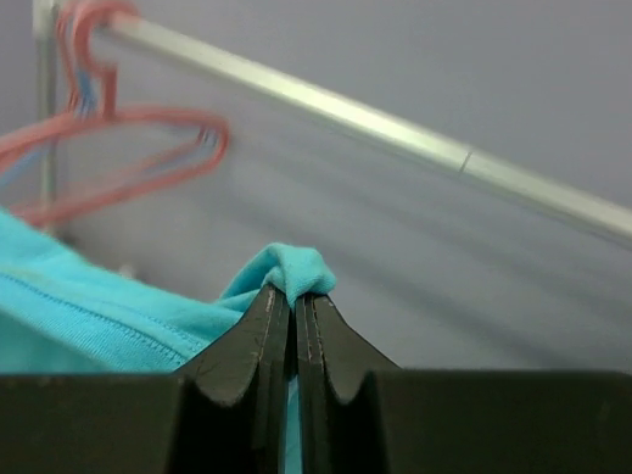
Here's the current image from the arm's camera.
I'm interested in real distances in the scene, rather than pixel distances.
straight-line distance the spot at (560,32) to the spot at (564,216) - 23.0 centimeters
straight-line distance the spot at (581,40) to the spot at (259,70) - 32.0 centimeters
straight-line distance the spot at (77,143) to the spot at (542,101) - 77.0 centimeters
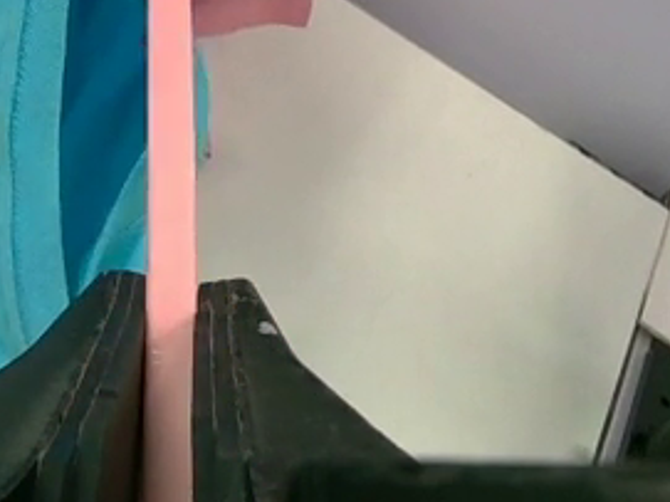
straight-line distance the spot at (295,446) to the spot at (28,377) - 3.1 centimeters
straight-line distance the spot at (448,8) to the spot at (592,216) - 20.7 centimeters
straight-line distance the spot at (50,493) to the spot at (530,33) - 76.3 centimeters
